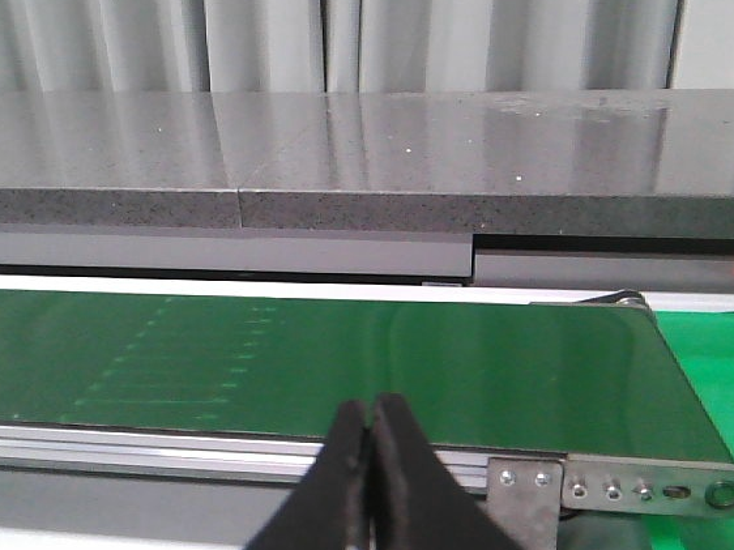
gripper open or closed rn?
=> It looks closed, with the dark fingertips together or nearly so.
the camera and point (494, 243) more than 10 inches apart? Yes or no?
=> Yes.
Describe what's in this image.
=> A flat green belt-like surface with a metal side rail sits in front of a speckled grey-brown stone-look slab, with pale vertical folds or panels behind and dark gripper fingers at the bottom.
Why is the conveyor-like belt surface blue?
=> It isn't blue, the belt-like surface is dark green.
